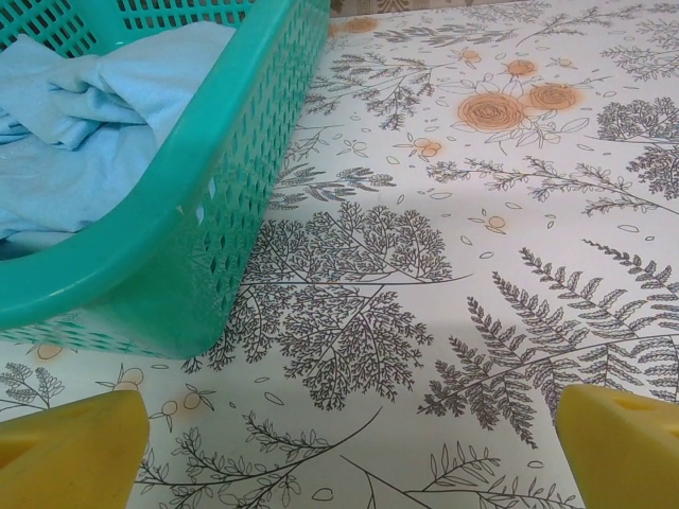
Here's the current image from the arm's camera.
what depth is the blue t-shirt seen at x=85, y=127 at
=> 20.2cm
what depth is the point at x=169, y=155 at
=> 8.7cm
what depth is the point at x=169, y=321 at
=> 12.7cm
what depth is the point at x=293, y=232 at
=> 21.3cm
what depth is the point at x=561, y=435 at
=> 9.3cm
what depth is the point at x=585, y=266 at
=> 18.1cm
